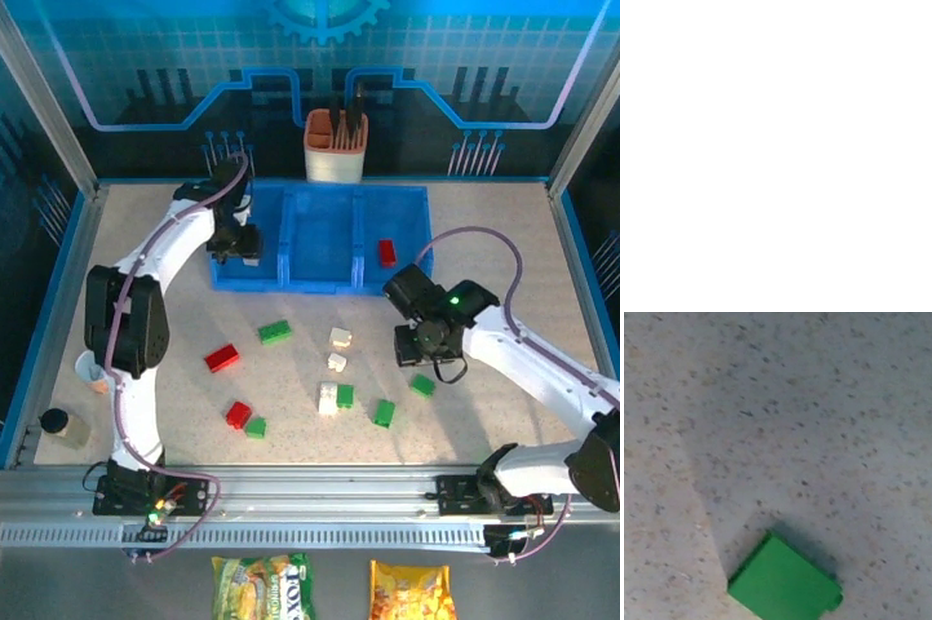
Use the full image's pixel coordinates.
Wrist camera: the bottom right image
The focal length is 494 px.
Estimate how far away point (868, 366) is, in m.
0.203
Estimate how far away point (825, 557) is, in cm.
21.9
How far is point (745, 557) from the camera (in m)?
0.218
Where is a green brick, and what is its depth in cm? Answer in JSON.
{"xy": [786, 586], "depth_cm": 20.5}
